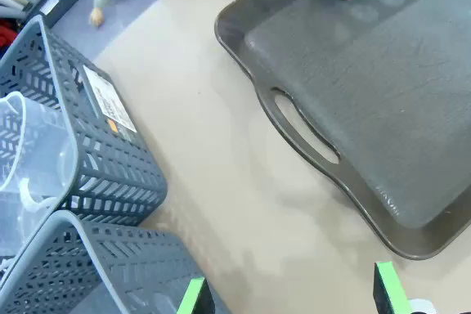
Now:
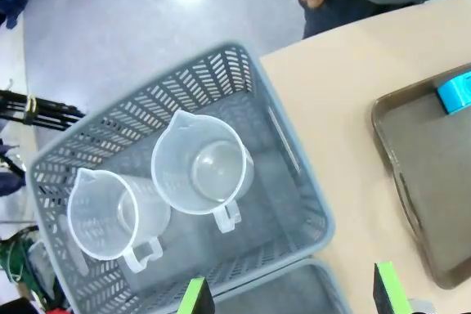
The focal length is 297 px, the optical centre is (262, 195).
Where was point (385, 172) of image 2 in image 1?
[261, 97]
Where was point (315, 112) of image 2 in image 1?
[164, 63]
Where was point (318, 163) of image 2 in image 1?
[172, 116]
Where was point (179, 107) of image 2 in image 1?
hidden
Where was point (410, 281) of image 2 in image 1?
[352, 257]
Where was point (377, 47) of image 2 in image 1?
out of view
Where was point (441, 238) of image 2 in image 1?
[390, 170]
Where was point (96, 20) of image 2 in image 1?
hidden
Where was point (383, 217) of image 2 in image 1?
[272, 161]
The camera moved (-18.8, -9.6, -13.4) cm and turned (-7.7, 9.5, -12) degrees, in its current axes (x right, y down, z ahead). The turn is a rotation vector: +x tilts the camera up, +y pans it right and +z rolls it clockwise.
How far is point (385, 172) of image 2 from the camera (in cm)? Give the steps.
In image 1: (261, 97)
Lens distortion: too large to triangulate
Depth by eye ~ 38.2 cm
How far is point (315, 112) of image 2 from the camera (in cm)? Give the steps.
In image 1: (164, 63)
Lens distortion: too large to triangulate
Depth by eye ~ 38.7 cm
